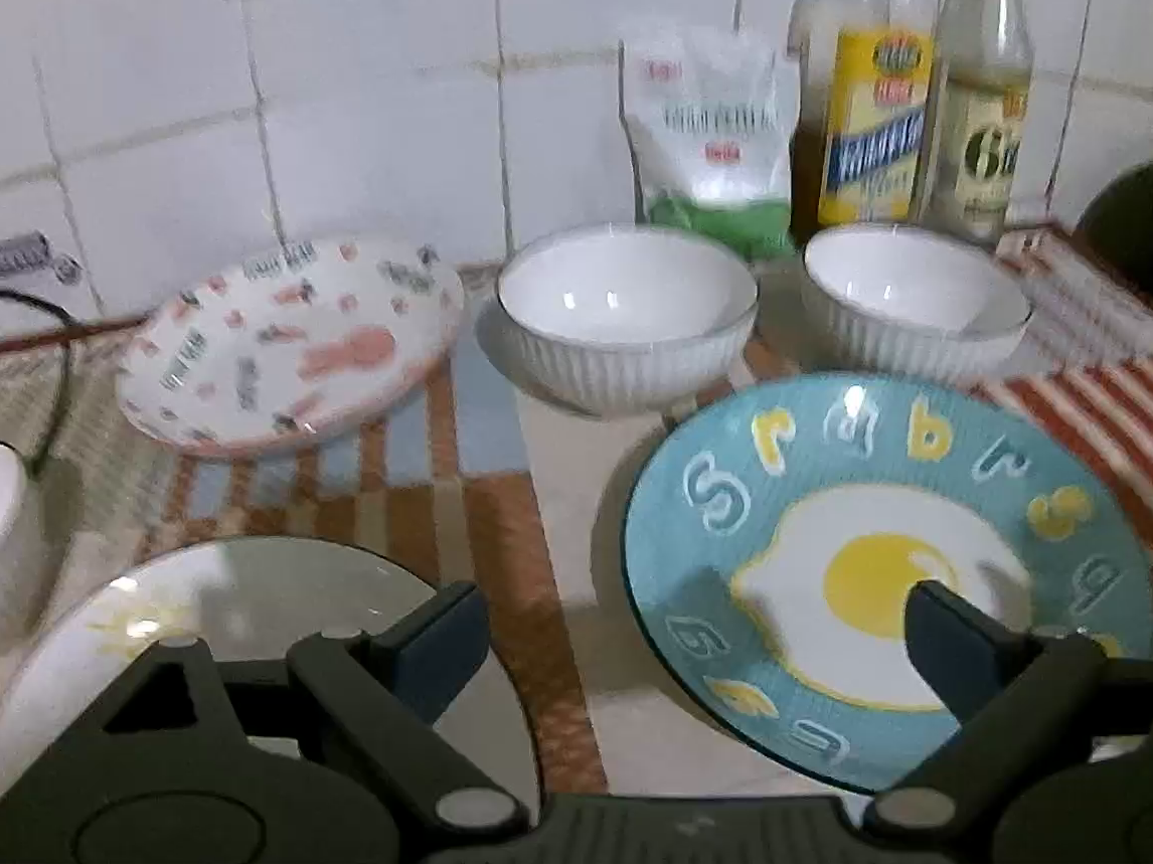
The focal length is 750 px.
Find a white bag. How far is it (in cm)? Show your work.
Location: (711, 128)
Edges: (628, 135), (788, 145)
Size in the image = sqrt((788 - 628)^2 + (145 - 135)^2) = 160 px
Physical size: about 10.1 cm
Distance from the camera = focal length * physical size / size in the image = 750 * 10.1 / 160 = 47.3 cm
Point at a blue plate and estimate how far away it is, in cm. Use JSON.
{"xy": [883, 499], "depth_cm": 30.9}
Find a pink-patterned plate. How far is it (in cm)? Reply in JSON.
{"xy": [290, 349], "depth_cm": 38.2}
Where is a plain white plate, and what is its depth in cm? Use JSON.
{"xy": [260, 588], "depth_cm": 22.3}
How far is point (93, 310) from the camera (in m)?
0.40
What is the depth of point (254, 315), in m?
0.40
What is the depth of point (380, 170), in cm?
42.6
